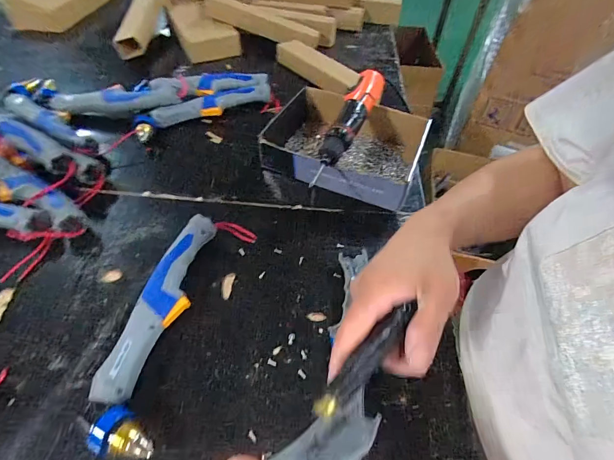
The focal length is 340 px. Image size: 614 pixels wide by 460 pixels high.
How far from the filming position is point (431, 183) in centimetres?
121.8

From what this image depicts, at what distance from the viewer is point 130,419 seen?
1.046 feet

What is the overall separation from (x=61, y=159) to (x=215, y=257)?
291mm

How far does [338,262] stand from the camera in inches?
17.58

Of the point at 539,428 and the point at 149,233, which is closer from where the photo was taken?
the point at 539,428

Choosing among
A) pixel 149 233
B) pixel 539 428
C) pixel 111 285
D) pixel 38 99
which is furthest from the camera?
pixel 38 99

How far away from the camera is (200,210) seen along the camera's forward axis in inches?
20.22

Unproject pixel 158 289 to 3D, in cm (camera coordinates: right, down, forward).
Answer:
(-16.9, 6.8, 39.2)

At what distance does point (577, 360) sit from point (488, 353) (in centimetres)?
9.1

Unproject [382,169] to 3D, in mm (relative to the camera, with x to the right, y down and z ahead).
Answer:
(127, -102, 568)

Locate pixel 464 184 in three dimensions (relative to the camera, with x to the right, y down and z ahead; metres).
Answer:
(0.171, -0.049, 0.363)

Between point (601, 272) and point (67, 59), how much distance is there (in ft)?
3.444

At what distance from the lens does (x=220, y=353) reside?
383 millimetres

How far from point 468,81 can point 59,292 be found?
2.035 m

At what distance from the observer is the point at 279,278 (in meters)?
0.443

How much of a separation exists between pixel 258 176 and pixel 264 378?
12.82 inches

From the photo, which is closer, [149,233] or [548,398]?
[548,398]

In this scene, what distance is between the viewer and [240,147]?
0.610 metres

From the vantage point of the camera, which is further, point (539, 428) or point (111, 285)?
point (111, 285)

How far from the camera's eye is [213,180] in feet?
1.847

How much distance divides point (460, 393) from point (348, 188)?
305 mm

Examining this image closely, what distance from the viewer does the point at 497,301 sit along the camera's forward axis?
13.17 inches

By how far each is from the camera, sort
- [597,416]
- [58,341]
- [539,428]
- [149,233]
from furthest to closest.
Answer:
[149,233] → [58,341] → [539,428] → [597,416]
